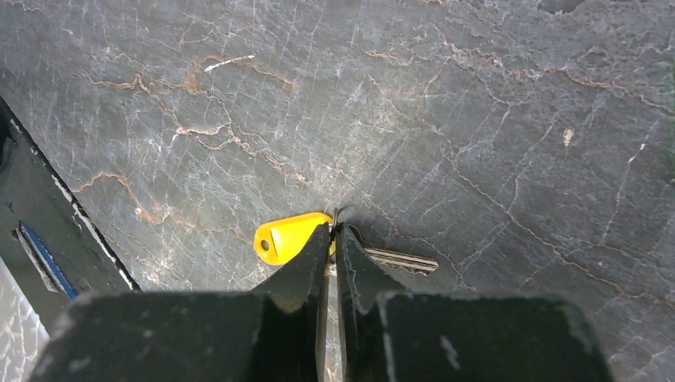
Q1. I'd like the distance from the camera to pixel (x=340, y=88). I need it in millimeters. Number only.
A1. 152

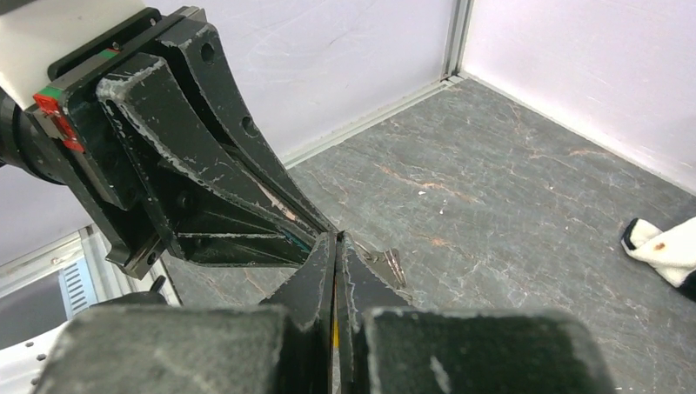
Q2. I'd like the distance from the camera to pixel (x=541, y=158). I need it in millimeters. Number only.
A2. 643

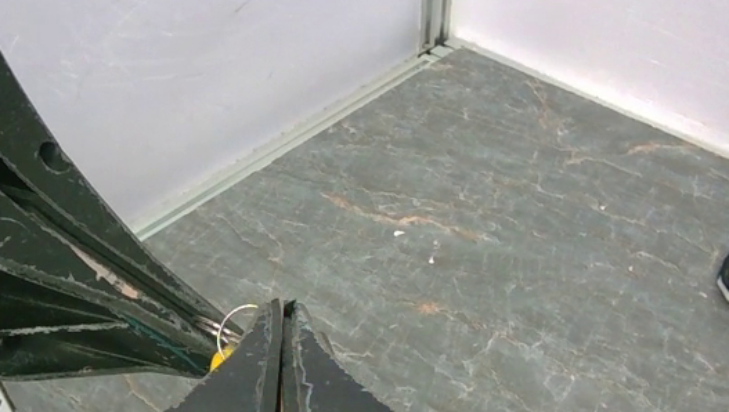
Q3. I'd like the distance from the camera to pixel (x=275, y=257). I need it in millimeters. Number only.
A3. 589

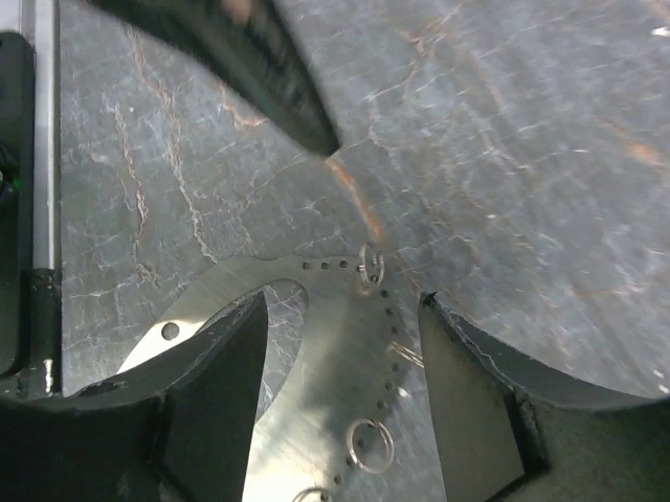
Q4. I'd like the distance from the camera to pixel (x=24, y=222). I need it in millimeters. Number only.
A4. 236

